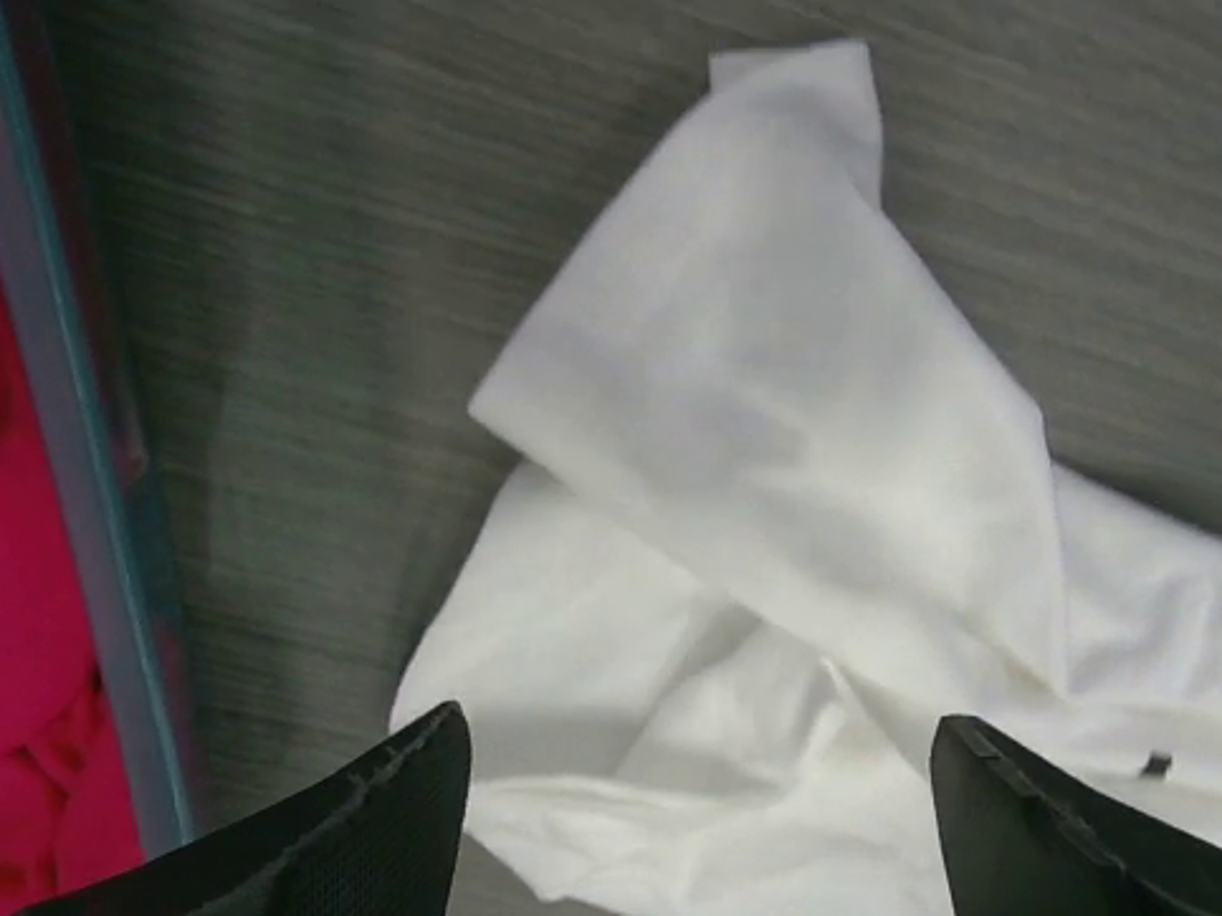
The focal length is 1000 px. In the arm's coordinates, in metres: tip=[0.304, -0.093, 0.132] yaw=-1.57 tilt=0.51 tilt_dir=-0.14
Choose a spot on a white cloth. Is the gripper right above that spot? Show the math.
White cloth: at (793, 535)
Spot straight below the gripper: (681, 548)
Gap right in the picture ≈ 0.026 m
Gap up in the picture ≈ 0.003 m
Picture right, in the arm's axes = (cos(yaw), sin(yaw)) = (cos(-1.57), sin(-1.57)) = (0.001, -1.000)
Picture up, in the arm's axes = (-sin(yaw), cos(yaw)) = (1.000, 0.001)
Move = gap right × picture right + gap up × picture up = 0.026 × (0.001, -1.000) + 0.003 × (1.000, 0.001) = (0.003, -0.026) m
Goal = tip + move = (0.304, -0.093) + (0.003, -0.026) = (0.307, -0.119) m
Length of the move = √(0.003² + (-0.026)²) = 0.026 m
Lined up (within 0.02 m)? 0.026 ≥ 0.02, so no
